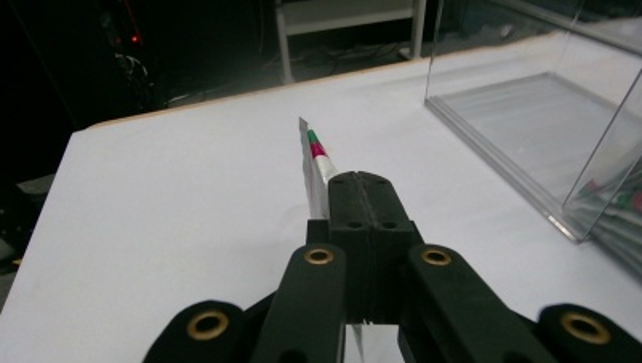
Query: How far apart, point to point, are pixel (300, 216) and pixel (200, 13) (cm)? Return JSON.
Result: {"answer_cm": 141.1}
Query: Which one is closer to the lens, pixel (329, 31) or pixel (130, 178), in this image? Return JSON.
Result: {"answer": "pixel (130, 178)"}
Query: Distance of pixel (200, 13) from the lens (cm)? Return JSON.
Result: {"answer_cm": 137.3}
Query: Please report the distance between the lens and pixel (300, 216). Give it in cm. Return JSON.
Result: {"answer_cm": 23.6}
